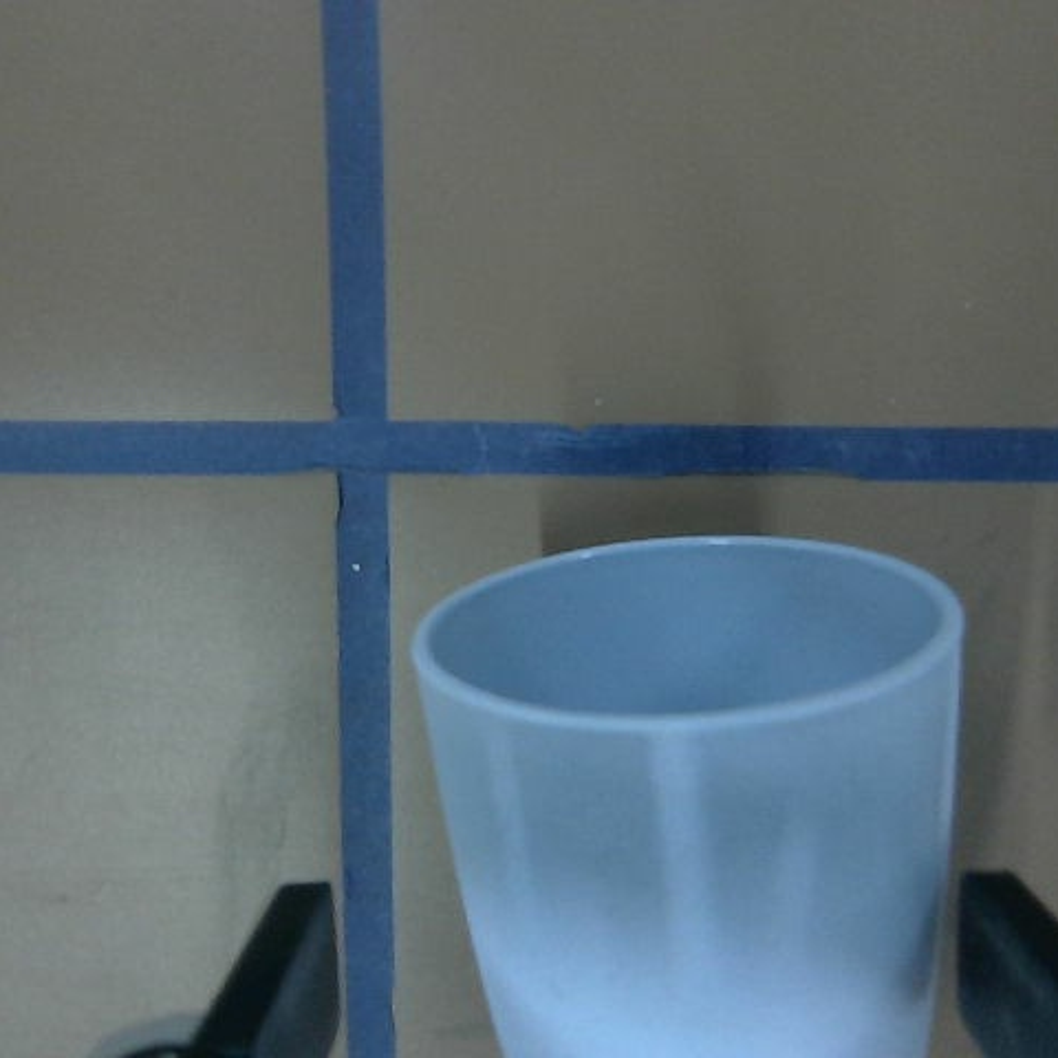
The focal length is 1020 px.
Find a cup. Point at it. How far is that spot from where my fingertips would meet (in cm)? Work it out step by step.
Where the fingertips would meet: at (642, 905), depth: about 16.0 cm
Cup: at (695, 732), depth: about 12.5 cm
Forward = object depth - fingertip depth = 12.5 - 16.0 = -3.5 cm
Right of the fingertips: about 0.4 cm
Down from the fingertips: about -3.4 cm
Total distance = sqrt(forward^2 + right^2 + down^2) = sqrt((-3.5)^2 + 0.4^2 + (-3.4)^2) = 4.9 cm
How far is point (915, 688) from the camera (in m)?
0.14
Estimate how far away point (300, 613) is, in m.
0.20
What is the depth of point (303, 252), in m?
0.18
